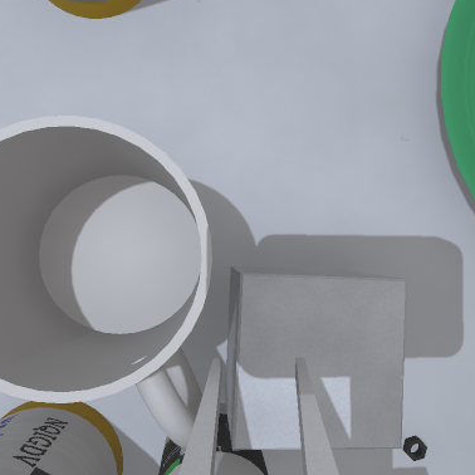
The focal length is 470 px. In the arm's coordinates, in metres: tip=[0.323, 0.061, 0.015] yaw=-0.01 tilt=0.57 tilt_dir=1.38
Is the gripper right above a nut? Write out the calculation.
Nut: pixel (419, 451)
Spot straight below the gripper: (253, 353)
Gap right in the image ≈ 0.089 m
Gap up in the image ≈ -0.063 m
Image right, in the arm's axes = (cos(yaw), sin(yaw)) = (cos(-0.01), sin(-0.01)) = (1.000, -0.010)
Image up, in the arm's axes = (-sin(yaw), cos(yaw)) = (0.010, 1.000)
Move = gap right × image right + gap up × image up = 0.089 × (1.000, -0.010) + (-0.063) × (0.010, 1.000) = (0.088, -0.064) m
Target = tip + move = (0.323, 0.061) + (0.088, -0.064) = (0.411, -0.003) m
Distance to move = √(0.088² + (-0.064)²) = 0.109 m
Lined up (within 0.02 m)? 0.109 ≥ 0.02, so no
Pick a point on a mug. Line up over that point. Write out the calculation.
Mug: pixel (74, 267)
Spot straight below the gripper: (253, 353)
Gap right in the image ≈ -0.075 m
Gap up in the image ≈ 0.028 m
Image right, in the arm's axes = (cos(yaw), sin(yaw)) = (cos(-0.01), sin(-0.01)) = (1.000, -0.010)
Image up, in the arm's axes = (-sin(yaw), cos(yaw)) = (0.010, 1.000)
Move = gap right × image right + gap up × image up = -0.075 × (1.000, -0.010) + 0.028 × (0.010, 1.000) = (-0.075, 0.029) m
Target = tip + move = (0.323, 0.061) + (-0.075, 0.029) = (0.248, 0.090) m
Distance to move = √((-0.075)² + 0.029²) = 0.080 m
Lined up to begin with (within 0.02 m)? 0.080 ≥ 0.02, so no
